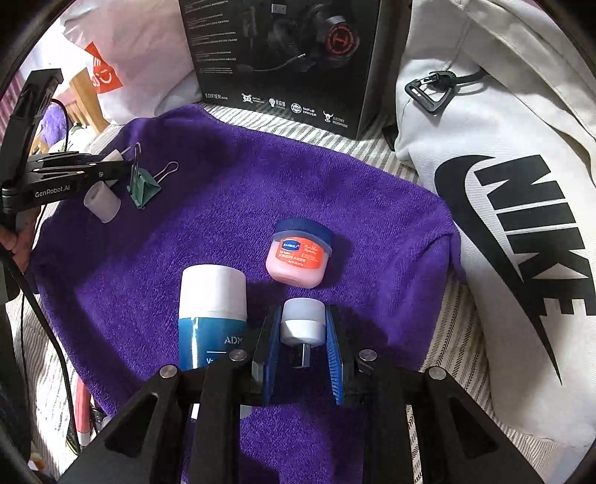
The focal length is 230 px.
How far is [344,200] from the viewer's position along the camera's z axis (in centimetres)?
14.6

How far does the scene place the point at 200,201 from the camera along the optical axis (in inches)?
6.32

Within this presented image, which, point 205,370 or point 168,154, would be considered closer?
point 205,370

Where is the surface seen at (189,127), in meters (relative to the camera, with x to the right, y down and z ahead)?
(-0.100, -0.111, 0.163)

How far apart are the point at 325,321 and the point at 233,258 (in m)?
0.070

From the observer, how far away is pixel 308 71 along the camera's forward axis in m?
0.152

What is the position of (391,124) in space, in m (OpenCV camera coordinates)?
(0.097, -0.141, 0.210)

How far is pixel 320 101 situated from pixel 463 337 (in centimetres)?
22.5

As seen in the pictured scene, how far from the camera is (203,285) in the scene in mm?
99

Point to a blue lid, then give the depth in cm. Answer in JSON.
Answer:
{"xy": [303, 226], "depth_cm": 12.8}

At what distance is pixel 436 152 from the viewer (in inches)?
4.69

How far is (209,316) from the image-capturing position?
93 mm

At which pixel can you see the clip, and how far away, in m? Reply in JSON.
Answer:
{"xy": [143, 186], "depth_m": 0.151}

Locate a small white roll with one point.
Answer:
(101, 203)

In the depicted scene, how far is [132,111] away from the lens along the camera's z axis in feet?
0.669

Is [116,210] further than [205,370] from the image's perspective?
Yes

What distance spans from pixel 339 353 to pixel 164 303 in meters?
0.116

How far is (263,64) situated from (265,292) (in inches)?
8.02

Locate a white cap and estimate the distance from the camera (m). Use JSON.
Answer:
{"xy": [212, 312], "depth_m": 0.094}

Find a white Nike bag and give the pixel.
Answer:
(503, 208)

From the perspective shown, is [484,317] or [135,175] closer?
[484,317]

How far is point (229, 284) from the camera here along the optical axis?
0.338ft
